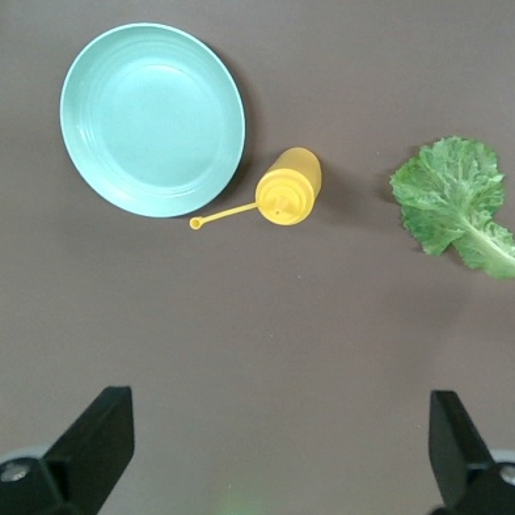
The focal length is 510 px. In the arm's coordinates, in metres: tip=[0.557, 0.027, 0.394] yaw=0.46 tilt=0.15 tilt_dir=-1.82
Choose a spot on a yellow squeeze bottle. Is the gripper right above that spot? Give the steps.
Yellow squeeze bottle: pixel (287, 189)
Going straight down, the gripper lands at: (341, 188)
Error right in the picture ≈ -0.036 m
Error up in the picture ≈ 0.026 m
Picture right, in the arm's axes = (cos(yaw), sin(yaw)) = (cos(0.46), sin(0.46)) = (0.896, 0.444)
Picture up, in the arm's axes = (-sin(yaw), cos(yaw)) = (-0.444, 0.896)
Move = error right * picture right + error up * picture up = -0.036 * (0.896, 0.444) + 0.026 * (-0.444, 0.896) = (-0.044, 0.007) m
Goal = tip + move = (0.557, 0.027) + (-0.044, 0.007) = (0.513, 0.034) m
Length of the move = sqrt((-0.044)^2 + 0.007^2) = 0.045 m
Lined up (within 0.02 m)? 0.045 >= 0.02, so no
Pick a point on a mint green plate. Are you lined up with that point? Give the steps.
Mint green plate: pixel (151, 106)
Going straight down, the gripper lands at: (341, 188)
Error right in the picture ≈ -0.202 m
Error up in the picture ≈ 0.090 m
Picture right, in the arm's axes = (cos(yaw), sin(yaw)) = (cos(0.46), sin(0.46)) = (0.896, 0.444)
Picture up, in the arm's axes = (-sin(yaw), cos(yaw)) = (-0.444, 0.896)
Move = error right * picture right + error up * picture up = -0.202 * (0.896, 0.444) + 0.090 * (-0.444, 0.896) = (-0.221, -0.009) m
Goal = tip + move = (0.557, 0.027) + (-0.221, -0.009) = (0.336, 0.018) m
Length of the move = sqrt((-0.221)^2 + (-0.009)^2) = 0.221 m
Lined up (within 0.02 m)? 0.221 >= 0.02, so no
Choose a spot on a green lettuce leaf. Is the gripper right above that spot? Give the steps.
Green lettuce leaf: pixel (448, 191)
Going straight down, the gripper lands at: (341, 188)
Error right in the picture ≈ 0.111 m
Error up in the picture ≈ 0.001 m
Picture right, in the arm's axes = (cos(yaw), sin(yaw)) = (cos(0.46), sin(0.46)) = (0.896, 0.444)
Picture up, in the arm's axes = (-sin(yaw), cos(yaw)) = (-0.444, 0.896)
Move = error right * picture right + error up * picture up = 0.111 * (0.896, 0.444) + 0.001 * (-0.444, 0.896) = (0.099, 0.050) m
Goal = tip + move = (0.557, 0.027) + (0.099, 0.050) = (0.656, 0.077) m
Length of the move = sqrt(0.099^2 + 0.050^2) = 0.111 m
Lined up (within 0.02 m)? 0.111 >= 0.02, so no
